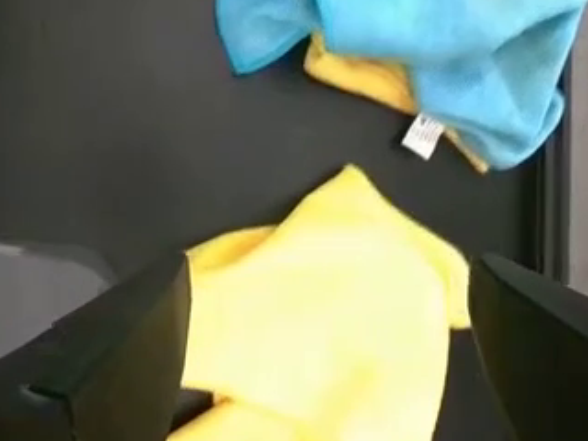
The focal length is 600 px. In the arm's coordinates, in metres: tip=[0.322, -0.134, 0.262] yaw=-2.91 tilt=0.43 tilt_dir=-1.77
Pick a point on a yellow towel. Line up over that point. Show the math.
Yellow towel: pixel (327, 350)
Where the gripper would land: (214, 221)
Error right in the picture ≈ 0.066 m
Error up in the picture ≈ -0.075 m
Picture right, in the arm's axes = (cos(yaw), sin(yaw)) = (cos(-2.91), sin(-2.91)) = (-0.973, -0.230)
Picture up, in the arm's axes = (-sin(yaw), cos(yaw)) = (0.230, -0.973)
Move = error right * picture right + error up * picture up = 0.066 * (-0.973, -0.230) + (-0.075) * (0.230, -0.973) = (-0.081, 0.058) m
Goal = tip + move = (0.322, -0.134) + (-0.081, 0.058) = (0.241, -0.076) m
Distance to move = sqrt((-0.081)^2 + 0.058^2) = 0.100 m
Lined up to begin with (within 0.02 m)? 0.100 >= 0.02, so no
